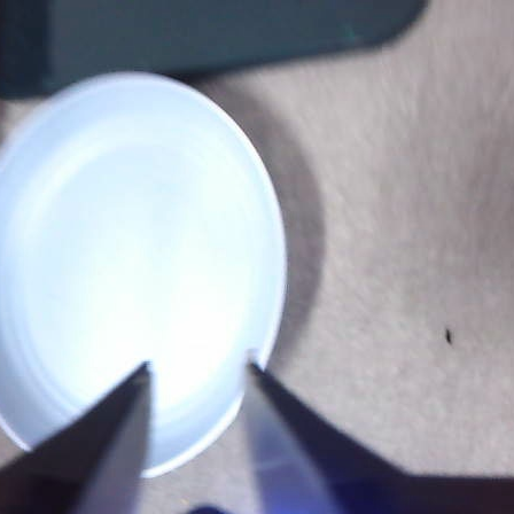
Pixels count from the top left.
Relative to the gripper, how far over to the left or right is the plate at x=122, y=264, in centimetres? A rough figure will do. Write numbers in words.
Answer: Left four centimetres
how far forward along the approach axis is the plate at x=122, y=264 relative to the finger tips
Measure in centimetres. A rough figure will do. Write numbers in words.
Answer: Sixteen centimetres
